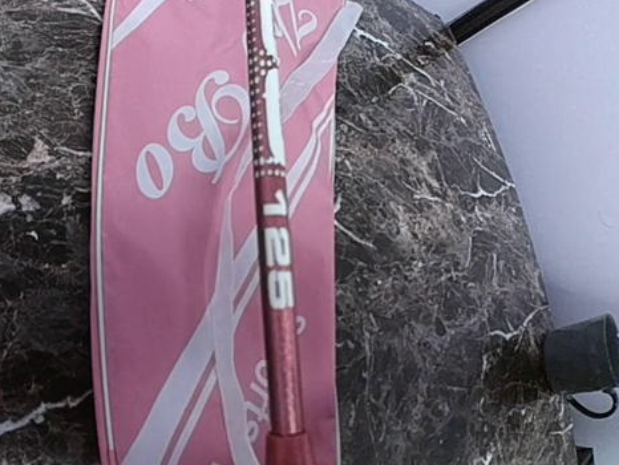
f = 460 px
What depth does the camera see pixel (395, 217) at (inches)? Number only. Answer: 14.8
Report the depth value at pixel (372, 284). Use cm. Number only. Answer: 32.9
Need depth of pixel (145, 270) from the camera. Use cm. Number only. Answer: 20.5
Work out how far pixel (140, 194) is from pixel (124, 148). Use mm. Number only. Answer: 28
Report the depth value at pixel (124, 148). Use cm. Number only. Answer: 22.3
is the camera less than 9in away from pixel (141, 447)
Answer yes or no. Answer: Yes.
